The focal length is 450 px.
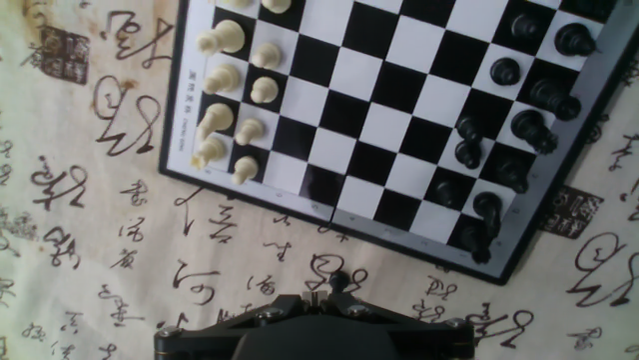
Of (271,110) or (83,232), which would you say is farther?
(83,232)

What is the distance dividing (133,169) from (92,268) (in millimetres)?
93

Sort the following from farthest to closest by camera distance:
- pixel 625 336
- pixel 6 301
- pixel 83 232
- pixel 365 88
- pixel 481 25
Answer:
pixel 6 301, pixel 83 232, pixel 625 336, pixel 365 88, pixel 481 25

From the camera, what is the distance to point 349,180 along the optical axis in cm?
25.8

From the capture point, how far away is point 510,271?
0.266 metres

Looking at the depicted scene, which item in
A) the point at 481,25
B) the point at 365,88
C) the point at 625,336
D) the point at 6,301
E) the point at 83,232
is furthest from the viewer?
the point at 6,301

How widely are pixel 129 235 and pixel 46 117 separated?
0.092 meters

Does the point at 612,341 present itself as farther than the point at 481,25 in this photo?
Yes

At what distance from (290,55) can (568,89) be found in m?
0.139

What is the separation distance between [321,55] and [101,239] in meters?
0.207

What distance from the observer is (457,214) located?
25.6 centimetres

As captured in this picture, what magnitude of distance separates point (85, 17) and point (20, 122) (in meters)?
0.088

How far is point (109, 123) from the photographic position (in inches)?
11.15

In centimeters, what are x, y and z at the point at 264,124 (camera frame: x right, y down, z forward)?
(-3.3, -2.9, 25.3)

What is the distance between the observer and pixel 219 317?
0.333 metres

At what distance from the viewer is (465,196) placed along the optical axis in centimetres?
25.0

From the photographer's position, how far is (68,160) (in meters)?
0.298

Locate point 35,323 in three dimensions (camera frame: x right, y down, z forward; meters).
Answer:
(-0.229, 0.118, 0.361)

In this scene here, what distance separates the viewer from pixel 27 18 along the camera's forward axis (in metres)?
0.265

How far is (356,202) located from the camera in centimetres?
26.3

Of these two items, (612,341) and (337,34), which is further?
(612,341)

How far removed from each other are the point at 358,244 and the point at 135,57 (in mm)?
176

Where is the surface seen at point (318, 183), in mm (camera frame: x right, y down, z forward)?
(-3, 4, 262)
